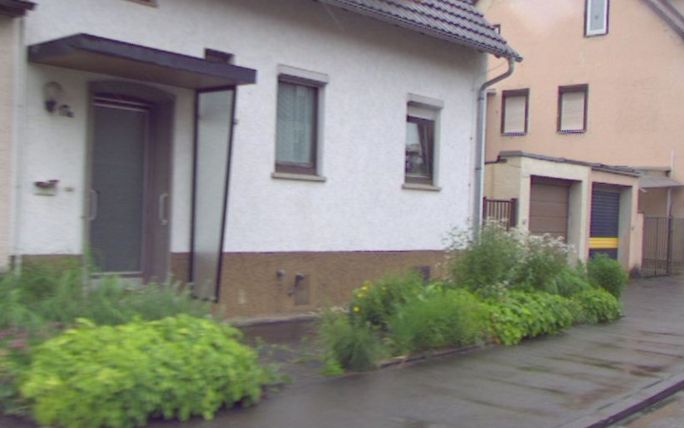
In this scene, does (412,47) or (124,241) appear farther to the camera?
(412,47)

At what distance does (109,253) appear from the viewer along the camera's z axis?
9.03 m

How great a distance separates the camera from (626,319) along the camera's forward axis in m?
12.4

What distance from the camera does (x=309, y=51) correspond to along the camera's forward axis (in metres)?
11.2

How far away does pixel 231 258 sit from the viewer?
10219mm

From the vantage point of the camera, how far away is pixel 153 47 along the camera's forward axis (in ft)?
30.2

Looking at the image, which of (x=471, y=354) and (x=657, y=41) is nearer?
(x=471, y=354)

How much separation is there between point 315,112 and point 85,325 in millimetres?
6464

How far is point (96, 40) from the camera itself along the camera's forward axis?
739 cm

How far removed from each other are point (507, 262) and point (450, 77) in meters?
4.19

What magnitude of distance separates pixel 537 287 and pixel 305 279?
3013 mm

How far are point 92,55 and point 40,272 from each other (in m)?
2.34

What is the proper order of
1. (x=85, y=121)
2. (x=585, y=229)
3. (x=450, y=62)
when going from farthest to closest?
(x=585, y=229) → (x=450, y=62) → (x=85, y=121)

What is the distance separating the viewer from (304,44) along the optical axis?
11203 millimetres

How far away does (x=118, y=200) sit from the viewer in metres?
9.10

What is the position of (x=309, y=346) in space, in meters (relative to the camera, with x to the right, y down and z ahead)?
(-0.34, 1.27, 8.26)

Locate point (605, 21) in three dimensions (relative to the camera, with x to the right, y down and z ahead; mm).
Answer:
(7661, -5492, 25947)

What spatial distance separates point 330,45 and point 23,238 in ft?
17.7

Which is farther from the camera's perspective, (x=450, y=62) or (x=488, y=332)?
(x=450, y=62)

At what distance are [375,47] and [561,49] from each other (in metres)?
16.8

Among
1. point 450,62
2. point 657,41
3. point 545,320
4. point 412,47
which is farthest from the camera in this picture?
point 657,41

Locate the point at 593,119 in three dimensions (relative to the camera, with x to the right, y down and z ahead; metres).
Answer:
(7.36, -2.72, 26.03)

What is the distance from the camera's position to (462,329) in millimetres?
9007
